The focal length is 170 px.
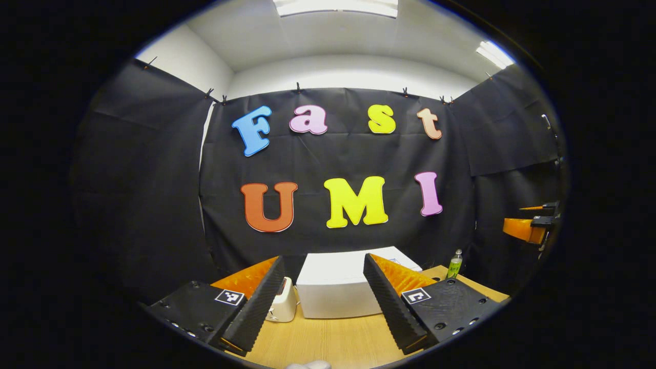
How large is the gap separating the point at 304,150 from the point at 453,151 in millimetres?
993

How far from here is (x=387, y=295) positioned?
76 millimetres

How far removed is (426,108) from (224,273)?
1.864 m

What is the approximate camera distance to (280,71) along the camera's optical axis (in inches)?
38.50

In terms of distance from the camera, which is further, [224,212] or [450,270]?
[224,212]

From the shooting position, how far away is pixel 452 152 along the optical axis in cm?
84.9

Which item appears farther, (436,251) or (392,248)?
(436,251)

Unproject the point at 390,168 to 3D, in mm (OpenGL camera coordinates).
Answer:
(377, 118, -895)

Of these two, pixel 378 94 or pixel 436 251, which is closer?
pixel 436 251

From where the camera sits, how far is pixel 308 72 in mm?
984

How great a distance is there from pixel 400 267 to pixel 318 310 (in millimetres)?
471

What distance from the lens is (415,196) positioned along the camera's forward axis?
0.849 meters

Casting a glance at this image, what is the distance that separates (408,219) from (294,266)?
0.698 metres

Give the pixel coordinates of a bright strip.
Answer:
(494, 53)

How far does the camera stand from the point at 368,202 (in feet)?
2.814

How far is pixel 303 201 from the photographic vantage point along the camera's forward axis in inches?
32.72

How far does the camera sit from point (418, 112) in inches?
36.39

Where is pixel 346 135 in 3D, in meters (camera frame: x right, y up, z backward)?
(0.120, 0.337, -0.901)
